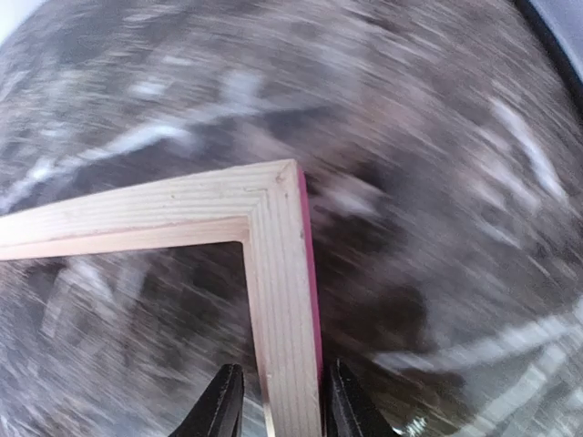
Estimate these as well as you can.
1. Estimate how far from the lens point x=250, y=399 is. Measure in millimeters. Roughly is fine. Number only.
100
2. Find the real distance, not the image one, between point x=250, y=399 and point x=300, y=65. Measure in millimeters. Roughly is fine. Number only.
122
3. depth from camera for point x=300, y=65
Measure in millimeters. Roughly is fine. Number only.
103
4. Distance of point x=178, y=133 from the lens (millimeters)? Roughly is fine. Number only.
110
